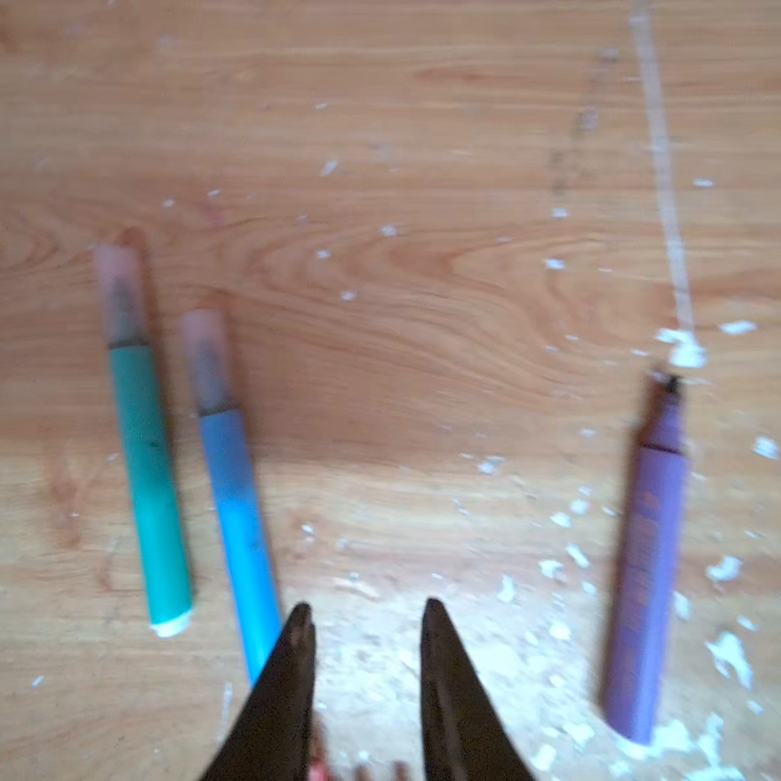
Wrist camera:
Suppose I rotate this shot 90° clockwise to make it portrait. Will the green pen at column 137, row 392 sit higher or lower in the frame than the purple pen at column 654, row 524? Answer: higher
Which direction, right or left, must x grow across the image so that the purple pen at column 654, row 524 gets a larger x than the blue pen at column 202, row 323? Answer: right
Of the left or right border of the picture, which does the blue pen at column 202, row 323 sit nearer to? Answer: left
